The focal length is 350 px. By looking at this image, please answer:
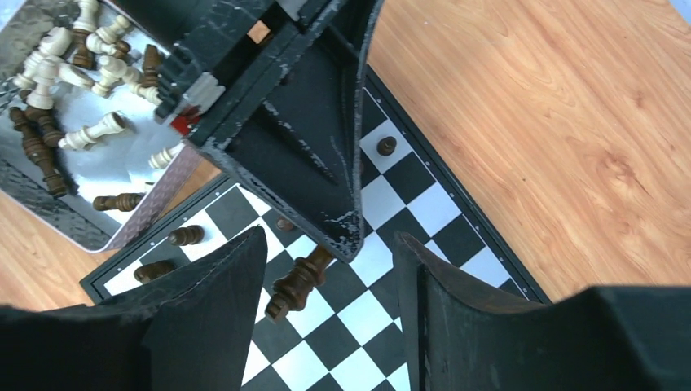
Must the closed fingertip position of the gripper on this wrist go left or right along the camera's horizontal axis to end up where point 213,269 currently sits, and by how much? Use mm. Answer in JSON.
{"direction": "left", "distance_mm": 29}

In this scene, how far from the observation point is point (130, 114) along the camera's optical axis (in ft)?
1.05

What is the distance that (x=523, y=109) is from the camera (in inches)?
13.30

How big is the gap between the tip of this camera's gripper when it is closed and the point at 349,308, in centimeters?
17.6

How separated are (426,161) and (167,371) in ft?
0.91

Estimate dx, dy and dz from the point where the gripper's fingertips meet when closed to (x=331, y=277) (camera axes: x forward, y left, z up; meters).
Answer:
(0.156, 0.003, -0.055)

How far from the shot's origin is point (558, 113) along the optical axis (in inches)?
13.34

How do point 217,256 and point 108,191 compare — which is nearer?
point 217,256

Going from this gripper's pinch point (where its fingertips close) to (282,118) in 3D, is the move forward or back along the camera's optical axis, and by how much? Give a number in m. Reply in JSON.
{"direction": "back", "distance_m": 0.031}

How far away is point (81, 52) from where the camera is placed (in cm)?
31.0

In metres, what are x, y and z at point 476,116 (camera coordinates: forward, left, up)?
(0.336, -0.129, 0.075)

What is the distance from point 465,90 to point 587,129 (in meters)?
0.13

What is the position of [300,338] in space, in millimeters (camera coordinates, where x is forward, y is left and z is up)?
(303, 36, -126)

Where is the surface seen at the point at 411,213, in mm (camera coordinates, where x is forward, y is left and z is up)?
(310, -61, -18)

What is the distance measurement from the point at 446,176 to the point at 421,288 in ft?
0.77

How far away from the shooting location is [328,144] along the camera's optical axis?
0.454 feet

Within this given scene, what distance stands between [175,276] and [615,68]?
1.401ft

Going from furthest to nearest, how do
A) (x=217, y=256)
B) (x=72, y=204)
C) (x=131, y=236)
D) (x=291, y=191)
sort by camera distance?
(x=72, y=204)
(x=131, y=236)
(x=291, y=191)
(x=217, y=256)

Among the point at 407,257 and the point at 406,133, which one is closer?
the point at 407,257

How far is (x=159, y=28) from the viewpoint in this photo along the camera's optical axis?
0.362 ft

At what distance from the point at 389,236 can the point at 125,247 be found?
22.9 cm

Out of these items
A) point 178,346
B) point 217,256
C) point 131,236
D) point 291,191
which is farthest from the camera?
point 131,236

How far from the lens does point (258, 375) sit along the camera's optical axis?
301 millimetres

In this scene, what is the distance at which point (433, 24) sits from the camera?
0.34 m

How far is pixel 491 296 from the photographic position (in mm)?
77

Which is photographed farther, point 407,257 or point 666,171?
point 666,171
